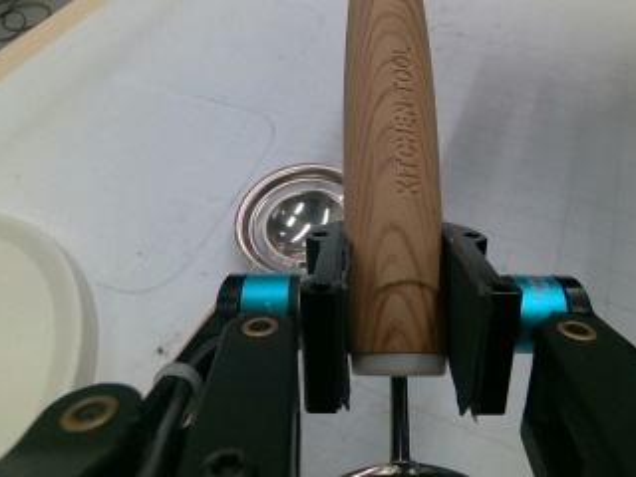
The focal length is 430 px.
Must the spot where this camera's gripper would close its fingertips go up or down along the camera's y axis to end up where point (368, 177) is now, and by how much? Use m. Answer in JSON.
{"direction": "up", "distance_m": 0.019}

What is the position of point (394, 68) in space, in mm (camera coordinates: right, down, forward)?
(16, -35, 87)

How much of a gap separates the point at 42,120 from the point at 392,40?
0.303 m

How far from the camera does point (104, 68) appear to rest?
1.111 feet

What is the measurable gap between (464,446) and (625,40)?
1.065ft

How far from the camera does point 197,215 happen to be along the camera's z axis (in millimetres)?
247

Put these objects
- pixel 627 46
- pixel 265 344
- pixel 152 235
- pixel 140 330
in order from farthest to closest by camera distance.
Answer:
pixel 627 46
pixel 152 235
pixel 140 330
pixel 265 344

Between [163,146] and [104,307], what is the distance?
0.368 ft

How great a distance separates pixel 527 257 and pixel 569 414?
16.9 cm

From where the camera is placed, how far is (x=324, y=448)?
6.77 inches

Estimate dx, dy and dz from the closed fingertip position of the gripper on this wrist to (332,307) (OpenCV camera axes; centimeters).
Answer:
(-1.6, 0.4, -4.1)

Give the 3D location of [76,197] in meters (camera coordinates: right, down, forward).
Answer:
(-0.141, -0.024, 0.264)

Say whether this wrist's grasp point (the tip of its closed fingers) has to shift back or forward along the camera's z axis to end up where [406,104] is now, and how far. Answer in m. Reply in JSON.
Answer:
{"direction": "back", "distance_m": 0.029}

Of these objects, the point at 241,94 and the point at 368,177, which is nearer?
the point at 368,177

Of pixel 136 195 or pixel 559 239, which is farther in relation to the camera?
pixel 136 195

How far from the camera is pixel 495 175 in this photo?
242 millimetres

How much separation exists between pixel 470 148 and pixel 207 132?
16.7 cm

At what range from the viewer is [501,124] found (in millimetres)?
267

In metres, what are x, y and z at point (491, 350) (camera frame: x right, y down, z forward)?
(0.029, 0.018, 0.069)

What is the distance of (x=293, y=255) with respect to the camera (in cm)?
21.3

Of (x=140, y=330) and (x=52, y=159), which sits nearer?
(x=140, y=330)

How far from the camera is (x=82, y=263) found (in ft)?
0.774

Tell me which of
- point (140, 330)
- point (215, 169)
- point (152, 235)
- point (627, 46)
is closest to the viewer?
point (140, 330)

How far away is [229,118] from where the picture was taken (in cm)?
29.2

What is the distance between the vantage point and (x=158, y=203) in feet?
0.835

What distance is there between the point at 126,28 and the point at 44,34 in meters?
0.077

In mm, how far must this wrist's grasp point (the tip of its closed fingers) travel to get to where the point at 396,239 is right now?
36
